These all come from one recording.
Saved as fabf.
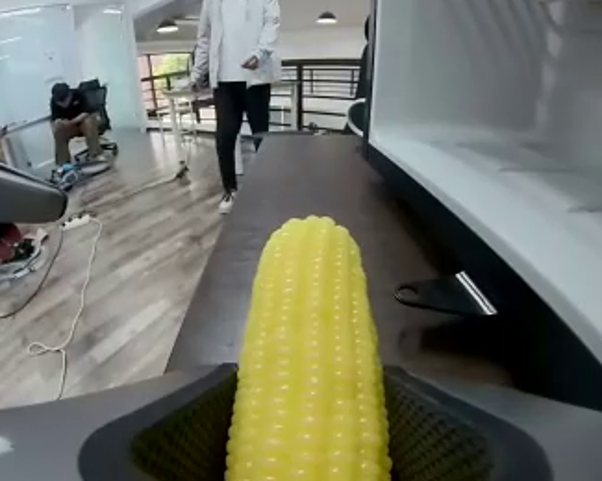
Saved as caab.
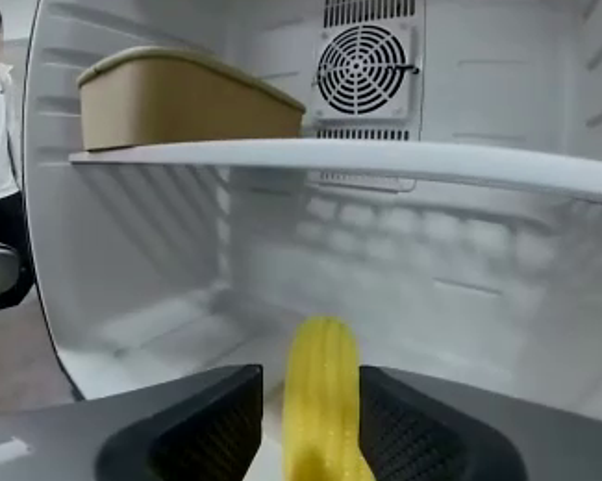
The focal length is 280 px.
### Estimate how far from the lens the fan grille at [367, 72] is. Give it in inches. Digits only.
8.3

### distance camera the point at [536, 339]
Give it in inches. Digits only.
7.1

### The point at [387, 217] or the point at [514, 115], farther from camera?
point at [387, 217]

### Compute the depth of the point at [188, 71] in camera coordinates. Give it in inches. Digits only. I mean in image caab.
4.7

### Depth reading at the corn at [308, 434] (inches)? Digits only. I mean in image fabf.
2.9

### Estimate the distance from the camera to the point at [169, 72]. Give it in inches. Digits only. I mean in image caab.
4.5

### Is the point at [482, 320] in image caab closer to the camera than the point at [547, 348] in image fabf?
No

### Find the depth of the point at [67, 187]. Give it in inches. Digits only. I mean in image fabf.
97.5

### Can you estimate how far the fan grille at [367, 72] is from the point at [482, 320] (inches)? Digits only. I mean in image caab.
9.2

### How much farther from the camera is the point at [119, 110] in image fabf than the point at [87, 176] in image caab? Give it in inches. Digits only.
159.0

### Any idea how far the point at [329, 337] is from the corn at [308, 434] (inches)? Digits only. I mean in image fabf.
1.3

